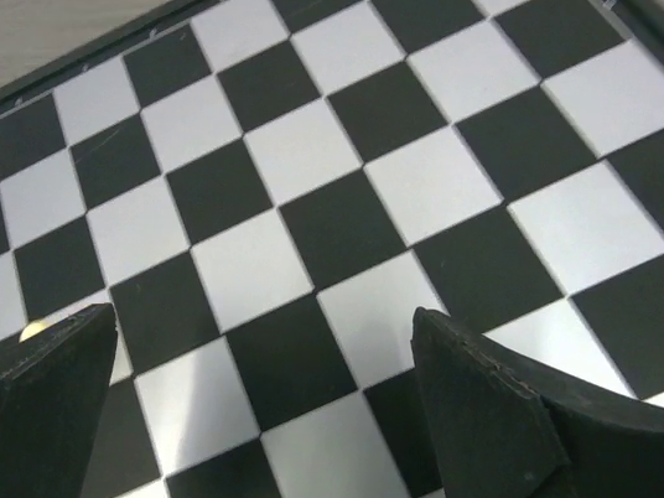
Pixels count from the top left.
Input: At what distance from the camera does pixel [10, 446] appear?
a. 120 millimeters
b. 58 millimeters
c. 84 millimeters
Output: c
Input: I'm trying to tell which is farther from the camera, pixel [278, 31] or pixel [286, 343].
a. pixel [278, 31]
b. pixel [286, 343]
Output: a
Input: Where along the depth axis is pixel [21, 285], counting from the camera?
a. 55 millimeters
b. 105 millimeters
c. 201 millimeters
Output: c
Input: depth from camera for pixel [239, 140]
a. 212 millimeters
b. 640 millimeters
c. 369 millimeters
Output: a
